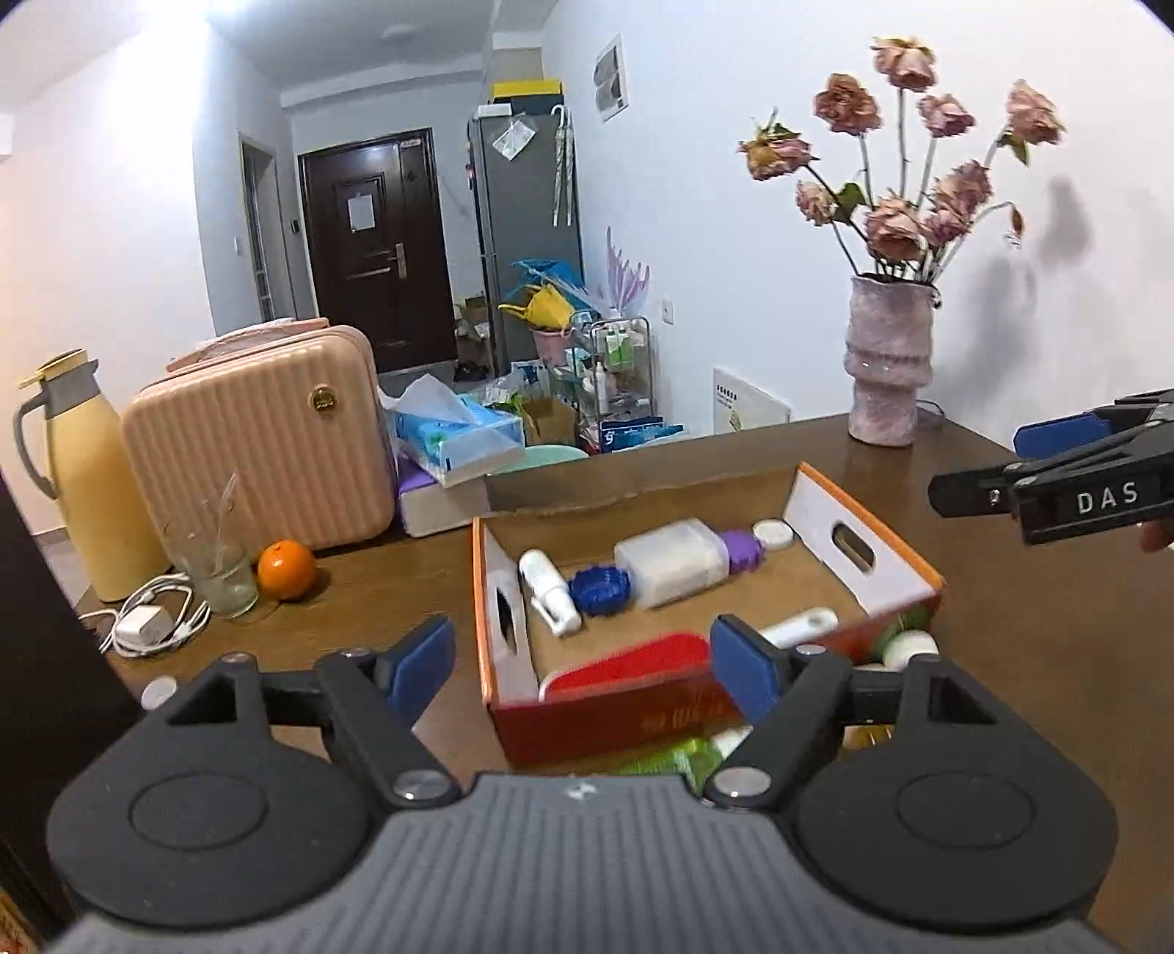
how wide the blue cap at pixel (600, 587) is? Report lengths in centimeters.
5 centimeters

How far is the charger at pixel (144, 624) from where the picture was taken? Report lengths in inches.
17 inches

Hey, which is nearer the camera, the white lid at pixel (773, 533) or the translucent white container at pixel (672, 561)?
The translucent white container

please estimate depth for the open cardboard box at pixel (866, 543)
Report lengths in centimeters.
43 centimeters

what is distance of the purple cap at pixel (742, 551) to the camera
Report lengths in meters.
0.50 meters

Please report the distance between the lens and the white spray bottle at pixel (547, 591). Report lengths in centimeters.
46 centimeters

